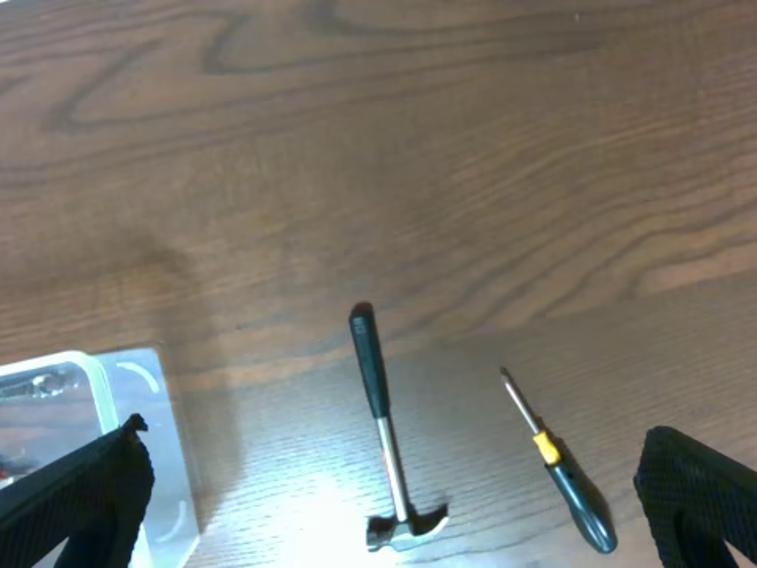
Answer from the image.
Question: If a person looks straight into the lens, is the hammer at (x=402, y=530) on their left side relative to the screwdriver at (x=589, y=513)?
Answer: No.

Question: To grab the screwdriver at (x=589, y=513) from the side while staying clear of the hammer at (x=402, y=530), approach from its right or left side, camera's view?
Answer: Right.

